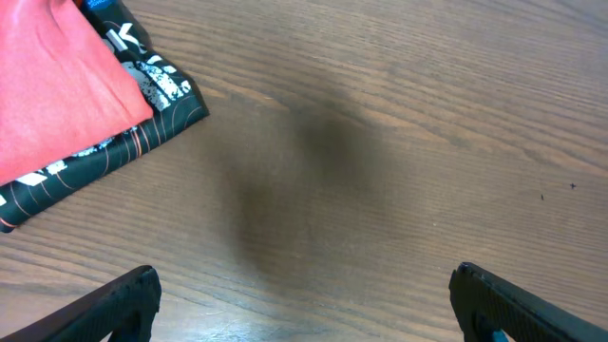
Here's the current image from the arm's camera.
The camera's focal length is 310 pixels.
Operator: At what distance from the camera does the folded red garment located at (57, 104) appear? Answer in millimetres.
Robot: 203
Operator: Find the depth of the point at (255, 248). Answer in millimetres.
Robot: 253
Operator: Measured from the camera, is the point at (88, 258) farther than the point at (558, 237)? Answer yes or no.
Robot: No
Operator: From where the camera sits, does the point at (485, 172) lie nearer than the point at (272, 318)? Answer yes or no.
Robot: No
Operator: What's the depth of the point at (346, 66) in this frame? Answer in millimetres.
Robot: 321
